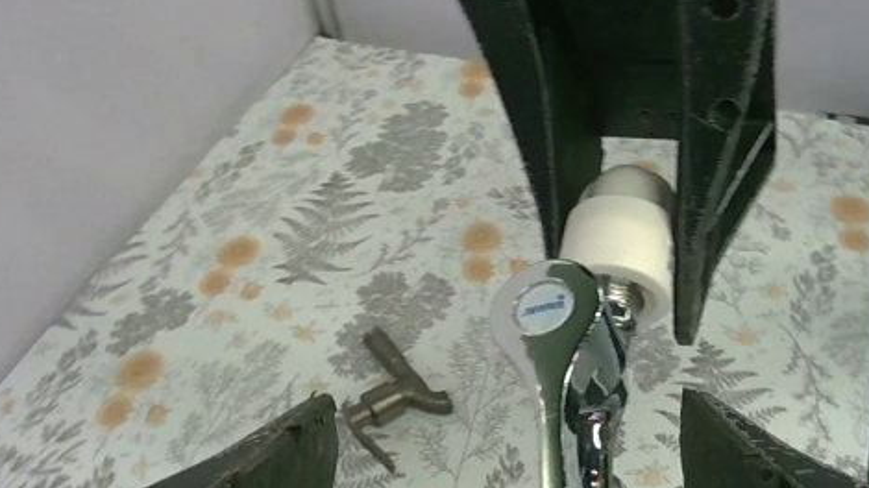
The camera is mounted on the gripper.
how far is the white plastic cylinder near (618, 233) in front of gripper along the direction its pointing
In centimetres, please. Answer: 8.2
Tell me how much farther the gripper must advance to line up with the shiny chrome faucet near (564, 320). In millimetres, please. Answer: 33
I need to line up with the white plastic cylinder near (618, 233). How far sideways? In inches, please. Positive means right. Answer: 1.3
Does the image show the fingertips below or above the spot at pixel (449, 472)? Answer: above
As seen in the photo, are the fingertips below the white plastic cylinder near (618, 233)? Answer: yes
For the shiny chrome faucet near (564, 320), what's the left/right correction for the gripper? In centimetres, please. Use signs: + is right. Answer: 1.4
